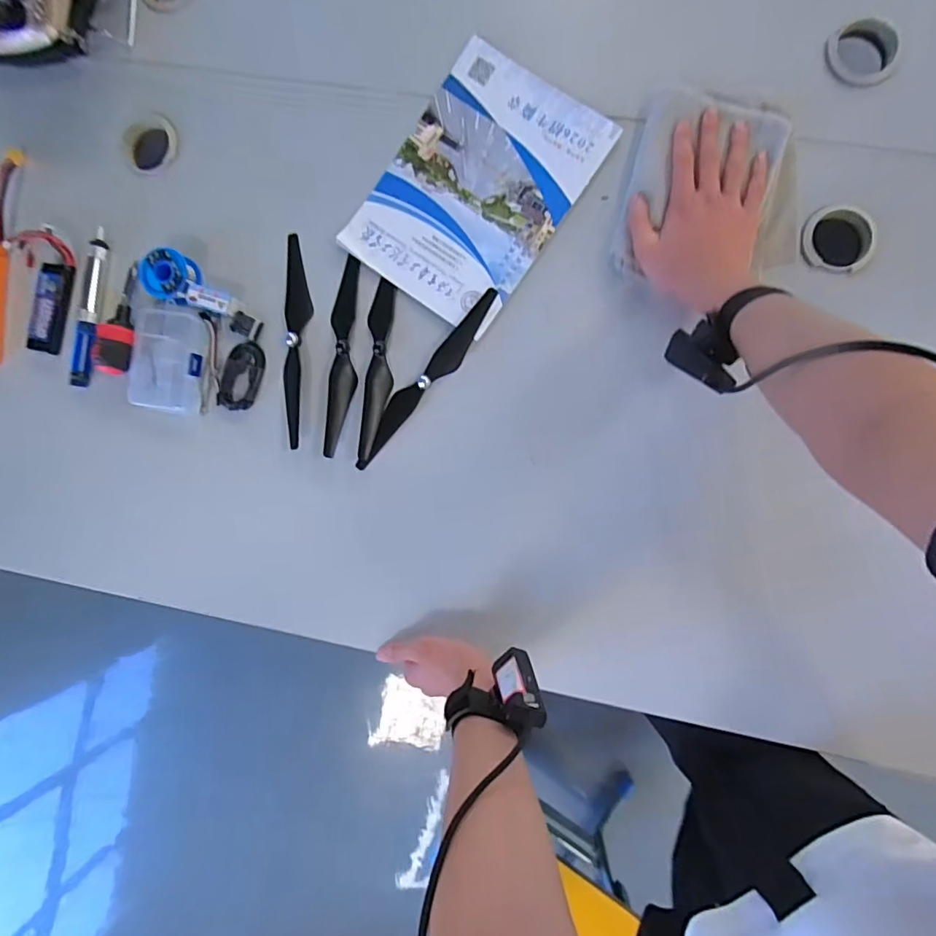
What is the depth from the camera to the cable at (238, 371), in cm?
59.7
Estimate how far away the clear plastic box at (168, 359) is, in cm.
59.8
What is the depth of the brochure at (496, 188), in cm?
56.4
